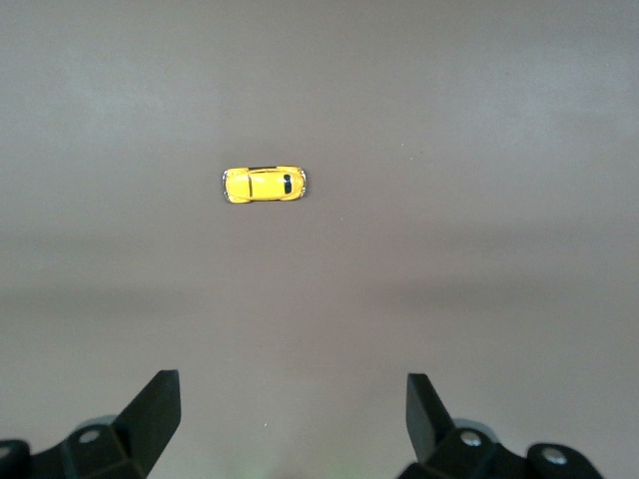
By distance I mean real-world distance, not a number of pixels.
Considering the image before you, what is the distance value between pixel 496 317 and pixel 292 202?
0.36 m

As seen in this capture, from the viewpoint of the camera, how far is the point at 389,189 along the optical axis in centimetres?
54.6

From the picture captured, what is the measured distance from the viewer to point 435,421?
115 mm

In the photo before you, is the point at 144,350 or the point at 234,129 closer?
the point at 234,129

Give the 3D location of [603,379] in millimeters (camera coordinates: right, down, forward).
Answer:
(453, 223, 616)

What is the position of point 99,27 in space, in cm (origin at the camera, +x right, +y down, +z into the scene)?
(-28.8, -27.7, 49.5)

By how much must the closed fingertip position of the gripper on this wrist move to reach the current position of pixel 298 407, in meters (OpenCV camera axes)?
(-0.028, 0.210, 0.459)

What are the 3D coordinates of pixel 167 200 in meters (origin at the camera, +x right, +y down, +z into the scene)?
(-0.219, -0.058, 0.546)

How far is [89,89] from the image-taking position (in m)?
0.51

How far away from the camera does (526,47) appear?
50.6cm

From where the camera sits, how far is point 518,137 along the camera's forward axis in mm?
532

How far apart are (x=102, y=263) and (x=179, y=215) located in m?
0.14

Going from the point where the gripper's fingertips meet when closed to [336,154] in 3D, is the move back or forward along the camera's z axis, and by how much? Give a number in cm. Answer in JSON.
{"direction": "forward", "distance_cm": 37.1}

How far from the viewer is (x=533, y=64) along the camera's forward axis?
0.51 metres

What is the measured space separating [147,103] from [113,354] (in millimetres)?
383

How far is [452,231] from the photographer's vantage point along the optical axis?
0.56 meters

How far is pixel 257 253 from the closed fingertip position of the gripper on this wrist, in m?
0.41

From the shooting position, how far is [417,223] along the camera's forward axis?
1.828 ft

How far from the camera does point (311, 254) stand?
0.57m

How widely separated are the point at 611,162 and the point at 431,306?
325 mm

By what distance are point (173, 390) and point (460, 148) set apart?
497 millimetres

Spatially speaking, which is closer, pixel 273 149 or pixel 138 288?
pixel 273 149

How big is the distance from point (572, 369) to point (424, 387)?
62.2 cm

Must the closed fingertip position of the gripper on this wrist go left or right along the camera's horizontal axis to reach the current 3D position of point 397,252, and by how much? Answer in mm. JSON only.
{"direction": "right", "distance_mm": 122}
